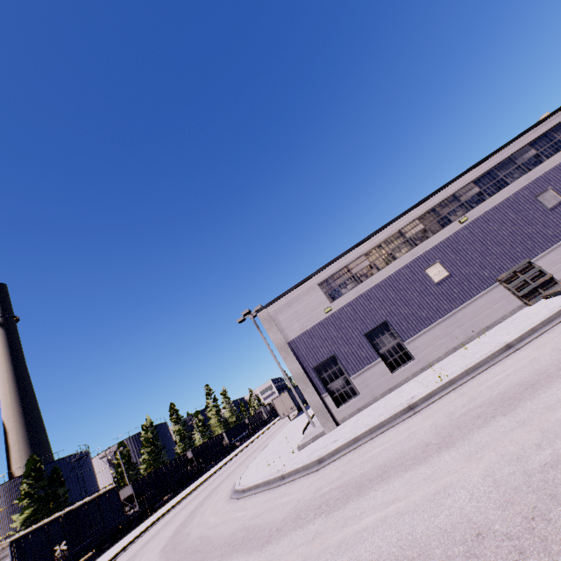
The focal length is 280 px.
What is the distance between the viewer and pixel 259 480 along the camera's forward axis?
14219 mm

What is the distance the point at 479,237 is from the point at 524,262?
8.15 ft

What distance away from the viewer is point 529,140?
16703mm

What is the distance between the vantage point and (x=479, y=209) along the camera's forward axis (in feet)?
53.5

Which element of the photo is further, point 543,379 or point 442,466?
point 543,379

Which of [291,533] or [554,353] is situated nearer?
[291,533]

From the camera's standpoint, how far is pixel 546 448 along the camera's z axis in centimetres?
454

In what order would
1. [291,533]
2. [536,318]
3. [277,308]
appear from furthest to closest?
[277,308] → [536,318] → [291,533]

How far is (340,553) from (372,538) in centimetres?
70

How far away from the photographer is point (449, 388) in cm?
1027

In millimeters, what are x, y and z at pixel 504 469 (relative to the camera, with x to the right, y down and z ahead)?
(3730, 3146, 4672)

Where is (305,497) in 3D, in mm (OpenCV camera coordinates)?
(802, 6961, 9000)

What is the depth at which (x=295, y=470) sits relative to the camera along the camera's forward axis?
1204 cm

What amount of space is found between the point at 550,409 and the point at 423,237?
12872 millimetres

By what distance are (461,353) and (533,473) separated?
412 inches

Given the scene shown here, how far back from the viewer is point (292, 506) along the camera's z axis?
8.98 metres

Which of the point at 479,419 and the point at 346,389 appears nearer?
the point at 479,419

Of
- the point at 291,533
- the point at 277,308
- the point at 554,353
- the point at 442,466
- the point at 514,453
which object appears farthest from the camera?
the point at 277,308

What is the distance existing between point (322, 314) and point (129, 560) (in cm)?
1926

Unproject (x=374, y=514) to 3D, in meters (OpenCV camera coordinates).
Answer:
(1.92, 4.78, 5.72)

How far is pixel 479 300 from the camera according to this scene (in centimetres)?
1509

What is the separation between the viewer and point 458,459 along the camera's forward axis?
18.9 ft

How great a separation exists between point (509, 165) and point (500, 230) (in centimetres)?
443
